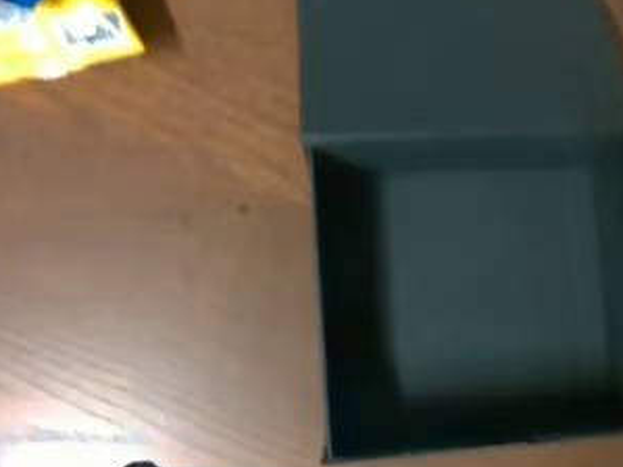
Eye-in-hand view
What distance is the point at <180, 374> from the camera at?
A) 46 centimetres B) 31 centimetres C) 68 centimetres
Answer: A
depth from camera for the point at <248, 151>
A) 25 centimetres B) 48 centimetres
Answer: B
Give me the range from the camera to the point at <561, 336>.
A) 127 centimetres B) 75 centimetres C) 44 centimetres D) 26 centimetres
Answer: C
Please report the distance between the lens and the point at <19, 255>.
A) 48 centimetres B) 103 centimetres C) 22 centimetres D) 10 centimetres
Answer: A
What distance separates the point at <267, 171> from the camera?
A) 47 centimetres B) 77 centimetres
Answer: A
